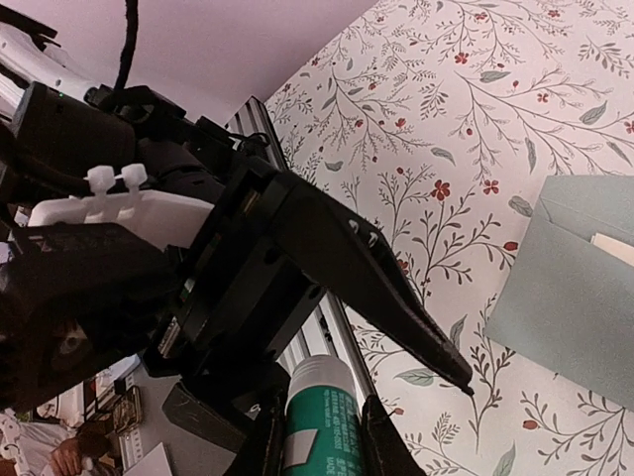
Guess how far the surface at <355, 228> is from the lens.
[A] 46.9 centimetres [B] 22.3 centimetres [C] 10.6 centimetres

C

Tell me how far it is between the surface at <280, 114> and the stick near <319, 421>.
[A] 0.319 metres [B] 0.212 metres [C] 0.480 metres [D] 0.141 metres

C

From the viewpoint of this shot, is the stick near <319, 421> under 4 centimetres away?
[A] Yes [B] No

B

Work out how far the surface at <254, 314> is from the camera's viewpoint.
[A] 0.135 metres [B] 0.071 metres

A

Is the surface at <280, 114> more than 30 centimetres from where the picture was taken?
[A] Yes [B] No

A

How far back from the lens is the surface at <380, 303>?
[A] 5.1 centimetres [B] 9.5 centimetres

B

